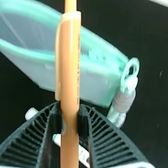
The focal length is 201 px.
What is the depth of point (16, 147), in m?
0.093
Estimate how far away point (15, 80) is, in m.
0.384
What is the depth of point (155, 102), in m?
0.353
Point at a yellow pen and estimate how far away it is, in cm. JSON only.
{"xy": [67, 58], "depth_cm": 12.5}
